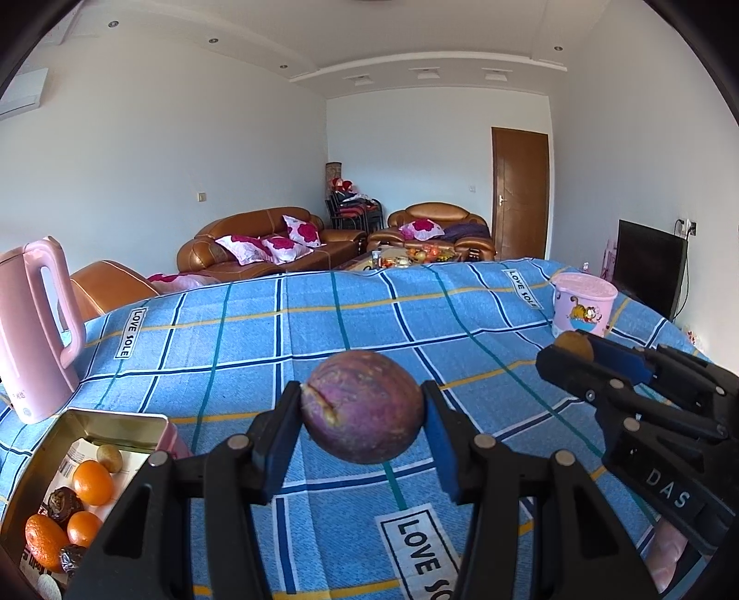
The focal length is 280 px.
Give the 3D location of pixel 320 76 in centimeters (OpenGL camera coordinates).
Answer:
(-56.4, 331.2, -283.7)

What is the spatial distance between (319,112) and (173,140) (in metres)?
2.711

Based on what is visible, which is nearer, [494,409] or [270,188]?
[494,409]

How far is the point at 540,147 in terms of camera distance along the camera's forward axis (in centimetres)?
293.9

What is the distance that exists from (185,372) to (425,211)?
3769mm

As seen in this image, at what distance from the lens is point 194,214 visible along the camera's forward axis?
2199mm

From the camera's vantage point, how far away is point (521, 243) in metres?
3.597

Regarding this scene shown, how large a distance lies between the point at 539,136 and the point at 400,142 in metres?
2.145

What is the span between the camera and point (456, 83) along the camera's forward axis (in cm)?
289.7

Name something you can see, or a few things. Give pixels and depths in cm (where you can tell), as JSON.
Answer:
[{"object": "purple passion fruit", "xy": [363, 406], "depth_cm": 9.2}, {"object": "pink kettle", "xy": [35, 323]}, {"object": "blue checked tablecloth", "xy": [324, 333], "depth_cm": 33.3}, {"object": "open metal tin", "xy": [116, 423]}]

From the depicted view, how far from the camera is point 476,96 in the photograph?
2.961m

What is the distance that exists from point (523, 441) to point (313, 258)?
2.530 metres

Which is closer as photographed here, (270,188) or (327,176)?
(270,188)

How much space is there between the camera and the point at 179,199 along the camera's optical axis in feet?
6.597

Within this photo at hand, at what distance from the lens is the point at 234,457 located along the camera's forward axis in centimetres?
6.7

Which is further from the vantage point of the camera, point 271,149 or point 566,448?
point 271,149

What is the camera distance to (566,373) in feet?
0.342

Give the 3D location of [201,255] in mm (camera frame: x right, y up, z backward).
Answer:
(-1317, 494, -2025)
